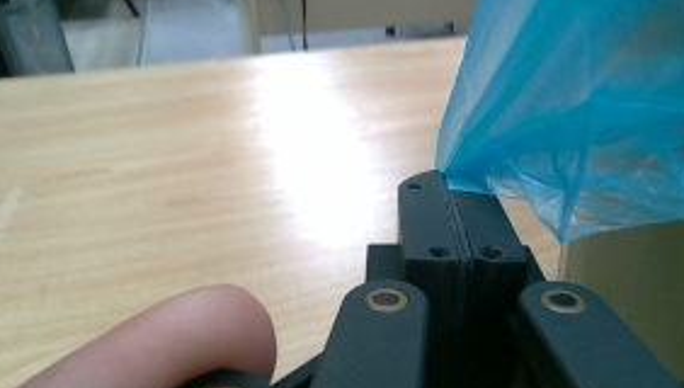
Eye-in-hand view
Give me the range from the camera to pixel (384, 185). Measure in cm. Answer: 33.0 centimetres.
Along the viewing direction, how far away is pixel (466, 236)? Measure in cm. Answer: 8.6 centimetres.
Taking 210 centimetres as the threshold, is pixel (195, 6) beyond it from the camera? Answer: Yes.
